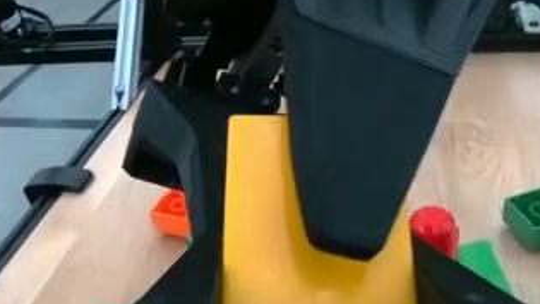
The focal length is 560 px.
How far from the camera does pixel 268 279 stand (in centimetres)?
8.8

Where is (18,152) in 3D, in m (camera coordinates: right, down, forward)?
(-1.014, 0.000, 2.187)

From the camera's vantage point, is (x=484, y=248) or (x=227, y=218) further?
(x=484, y=248)

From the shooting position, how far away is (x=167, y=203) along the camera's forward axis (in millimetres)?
412

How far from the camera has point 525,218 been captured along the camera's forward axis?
1.133 ft

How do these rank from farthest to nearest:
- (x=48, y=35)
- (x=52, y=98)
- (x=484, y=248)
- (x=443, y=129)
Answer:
(x=52, y=98) → (x=48, y=35) → (x=443, y=129) → (x=484, y=248)

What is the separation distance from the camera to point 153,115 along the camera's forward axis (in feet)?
0.52

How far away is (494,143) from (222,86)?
341 millimetres

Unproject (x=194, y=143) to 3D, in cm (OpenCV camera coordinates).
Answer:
(-2.0, -0.2, 14.5)

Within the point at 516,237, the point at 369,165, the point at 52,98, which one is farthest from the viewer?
the point at 52,98

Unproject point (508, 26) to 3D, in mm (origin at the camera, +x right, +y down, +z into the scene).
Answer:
(240, -126, 562)

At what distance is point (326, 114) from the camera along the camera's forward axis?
8.4 cm

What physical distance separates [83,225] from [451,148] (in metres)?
0.30

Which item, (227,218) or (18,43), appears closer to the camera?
(227,218)

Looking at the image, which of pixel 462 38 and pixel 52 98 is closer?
pixel 462 38

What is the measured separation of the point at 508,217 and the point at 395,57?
0.31 m

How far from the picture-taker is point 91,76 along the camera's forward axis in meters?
2.68

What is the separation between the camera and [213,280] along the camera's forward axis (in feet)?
0.27

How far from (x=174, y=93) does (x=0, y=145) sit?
236.5 centimetres

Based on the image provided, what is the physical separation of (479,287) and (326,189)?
0.03 metres

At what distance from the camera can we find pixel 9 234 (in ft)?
1.45

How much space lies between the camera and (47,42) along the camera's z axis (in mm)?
727

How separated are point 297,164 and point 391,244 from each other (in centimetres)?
2.1
